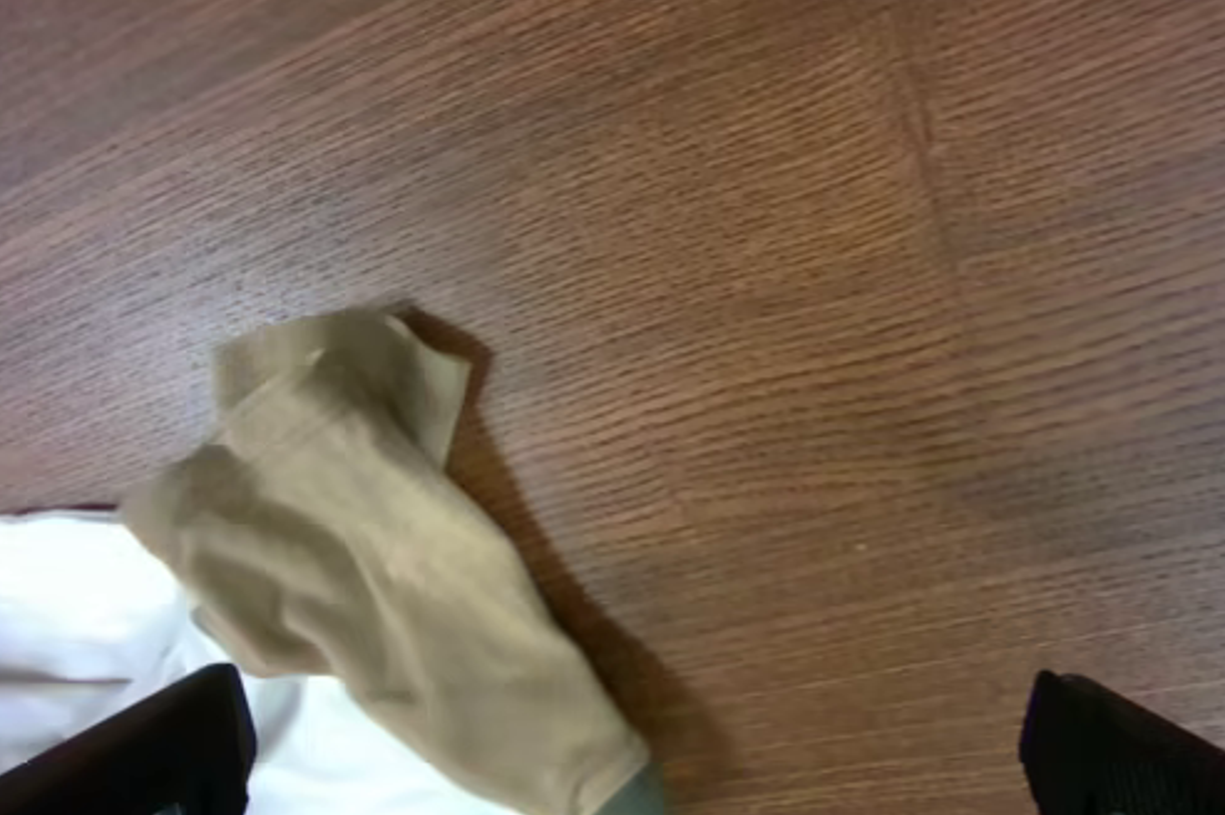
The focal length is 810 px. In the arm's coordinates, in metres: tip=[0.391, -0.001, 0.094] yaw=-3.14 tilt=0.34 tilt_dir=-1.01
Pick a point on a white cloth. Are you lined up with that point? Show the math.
White cloth: pixel (31, 627)
Going straight down, the gripper lands at: (735, 496)
Error right in the picture ≈ -0.217 m
Error up in the picture ≈ -0.056 m
Picture right, in the arm's axes = (cos(yaw), sin(yaw)) = (cos(-3.14), sin(-3.14)) = (-1.000, -0.002)
Picture up, in the arm's axes = (-sin(yaw), cos(yaw)) = (0.002, -1.000)
Move = error right · picture right + error up · picture up = -0.217 · (-1.000, -0.002) + (-0.056) · (0.002, -1.000) = (0.217, 0.056) m
Target = tip + move = (0.391, -0.001) + (0.217, 0.056) = (0.608, 0.055) m
Distance to move = √(0.217² + 0.056²) = 0.224 m
Lined up (within 0.02 m)? 0.224 ≥ 0.02, so no
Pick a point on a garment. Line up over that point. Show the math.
Garment: pixel (346, 565)
Going straight down, the gripper lands at: (735, 496)
Error right in the picture ≈ -0.098 m
Error up in the picture ≈ -0.021 m
Picture right, in the arm's axes = (cos(yaw), sin(yaw)) = (cos(-3.14), sin(-3.14)) = (-1.000, -0.002)
Picture up, in the arm's axes = (-sin(yaw), cos(yaw)) = (0.002, -1.000)
Move = error right · picture right + error up · picture up = -0.098 · (-1.000, -0.002) + (-0.021) · (0.002, -1.000) = (0.098, 0.021) m
Target = tip + move = (0.391, -0.001) + (0.098, 0.021) = (0.489, 0.020) m
Distance to move = √(0.098² + 0.021²) = 0.100 m
Lined up to begin with (within 0.02 m)? 0.100 ≥ 0.02, so no
